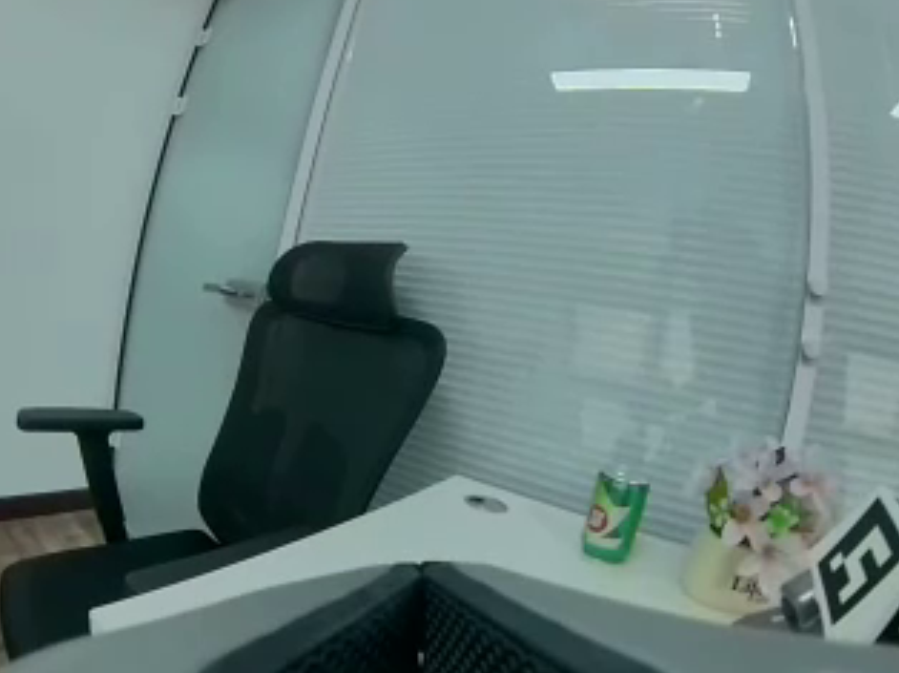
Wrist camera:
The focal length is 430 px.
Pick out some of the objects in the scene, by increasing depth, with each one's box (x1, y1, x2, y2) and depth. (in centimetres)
green soda can: [581, 470, 650, 564], 47.2 cm
black office chair: [0, 241, 447, 659], 79.5 cm

